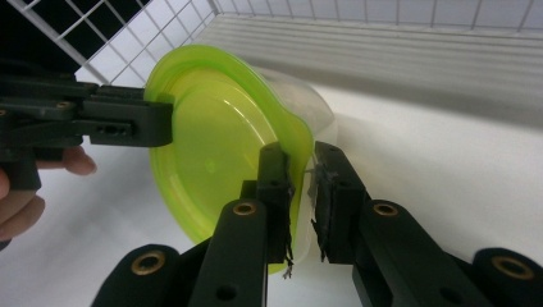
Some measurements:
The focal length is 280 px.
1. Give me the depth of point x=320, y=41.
Seen from the camera, point x=320, y=41 lies at a depth of 24.1 cm.
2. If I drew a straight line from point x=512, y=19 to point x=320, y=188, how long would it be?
The distance from point x=512, y=19 to point x=320, y=188 is 19.9 cm.
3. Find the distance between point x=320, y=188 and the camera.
Measured from the camera, point x=320, y=188 is 8.6 cm away.
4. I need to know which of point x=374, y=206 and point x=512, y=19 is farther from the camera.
Seen from the camera, of point x=374, y=206 and point x=512, y=19 the further one is point x=512, y=19.
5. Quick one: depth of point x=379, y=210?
In camera coordinates, point x=379, y=210 has a depth of 7.2 cm.
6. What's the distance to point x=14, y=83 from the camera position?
The depth at point x=14, y=83 is 14.8 cm.
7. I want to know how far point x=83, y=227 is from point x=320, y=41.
The direct distance between point x=83, y=227 and point x=320, y=41 works out to 25.9 cm.
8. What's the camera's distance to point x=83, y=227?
Judging by eye, point x=83, y=227 is 23.7 cm from the camera.
